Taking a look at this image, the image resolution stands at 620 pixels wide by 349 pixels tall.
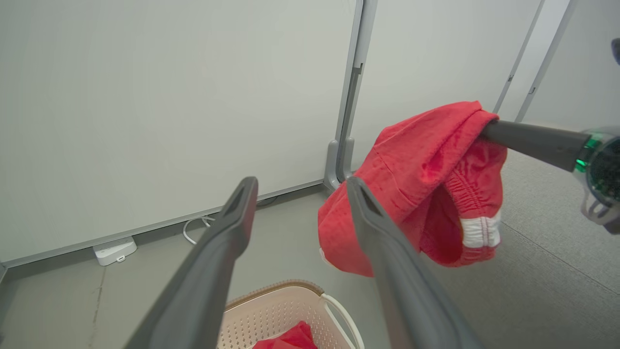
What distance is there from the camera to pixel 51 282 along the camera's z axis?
54.8 cm

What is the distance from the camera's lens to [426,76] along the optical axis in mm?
930

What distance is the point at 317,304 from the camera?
44.6cm

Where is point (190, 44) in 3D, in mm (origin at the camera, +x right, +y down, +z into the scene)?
(-260, -265, 505)

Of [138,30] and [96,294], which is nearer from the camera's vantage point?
[138,30]

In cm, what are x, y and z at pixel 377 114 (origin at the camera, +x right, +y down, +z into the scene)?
(25.8, -20.3, 90.7)

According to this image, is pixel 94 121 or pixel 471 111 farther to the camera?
pixel 94 121

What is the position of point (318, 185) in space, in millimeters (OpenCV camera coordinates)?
(36, 80, 1029)

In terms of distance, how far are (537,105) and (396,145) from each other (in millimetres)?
1473

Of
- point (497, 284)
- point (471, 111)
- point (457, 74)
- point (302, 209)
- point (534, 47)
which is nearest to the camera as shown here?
point (471, 111)

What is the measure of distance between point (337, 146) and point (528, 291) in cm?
64.2

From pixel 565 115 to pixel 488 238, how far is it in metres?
1.433

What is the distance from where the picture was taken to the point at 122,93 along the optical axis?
0.481 meters

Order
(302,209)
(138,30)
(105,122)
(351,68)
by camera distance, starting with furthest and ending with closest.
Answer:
(302,209)
(351,68)
(105,122)
(138,30)

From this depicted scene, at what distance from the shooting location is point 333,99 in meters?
0.776

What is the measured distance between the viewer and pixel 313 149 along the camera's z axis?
0.832 m

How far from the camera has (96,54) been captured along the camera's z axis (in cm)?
43.0

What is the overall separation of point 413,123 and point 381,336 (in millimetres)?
536

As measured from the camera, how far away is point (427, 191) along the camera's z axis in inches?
6.47

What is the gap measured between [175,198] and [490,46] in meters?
1.383

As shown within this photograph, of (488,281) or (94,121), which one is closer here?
(488,281)

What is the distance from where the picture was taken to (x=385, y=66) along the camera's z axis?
0.814 m

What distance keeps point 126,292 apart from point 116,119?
0.415 meters
